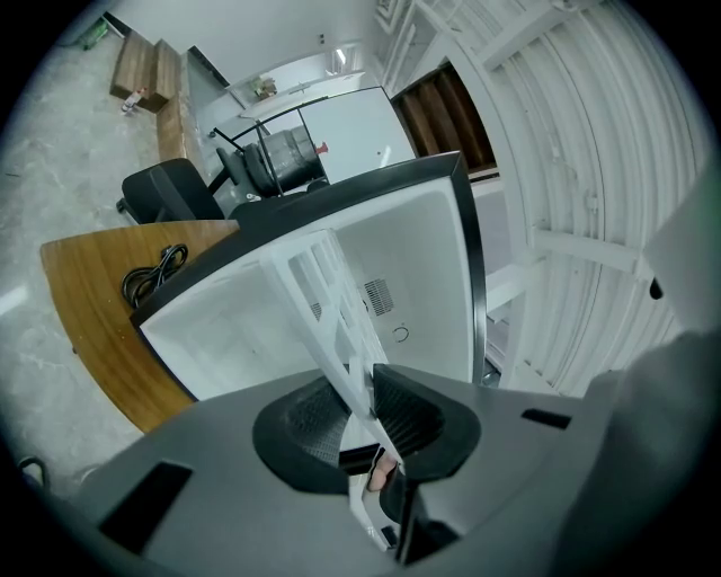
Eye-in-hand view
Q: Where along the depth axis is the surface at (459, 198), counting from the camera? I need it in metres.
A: About 0.129 metres
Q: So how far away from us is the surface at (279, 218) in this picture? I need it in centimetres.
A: About 11.3 centimetres
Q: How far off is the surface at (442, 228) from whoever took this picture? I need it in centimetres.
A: About 14.9 centimetres
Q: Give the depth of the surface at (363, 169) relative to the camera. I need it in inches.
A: About 53.1 inches
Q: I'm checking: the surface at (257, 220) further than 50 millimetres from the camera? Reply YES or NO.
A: YES
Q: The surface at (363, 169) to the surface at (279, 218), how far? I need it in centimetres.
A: About 158.8 centimetres
